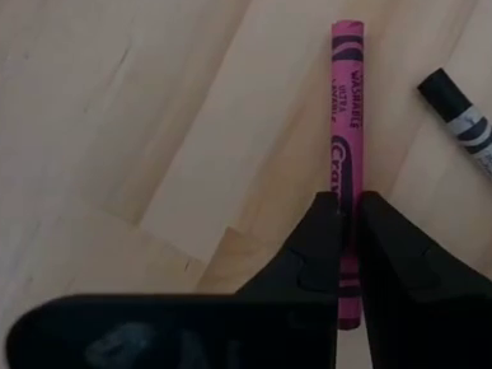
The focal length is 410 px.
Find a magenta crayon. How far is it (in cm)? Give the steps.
Location: (343, 113)
Endpoints: (345, 330), (347, 21)
Apparent size = √((347 - 345)² + (330 - 21)²) = 309 px
Real size ≈ 7.6 cm
Distance from the camera = focal length × real size / apparent size = 410 × 7.6 / 309 = 10.1 cm
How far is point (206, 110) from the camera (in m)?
0.109
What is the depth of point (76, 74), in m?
0.111
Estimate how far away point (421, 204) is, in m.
0.106
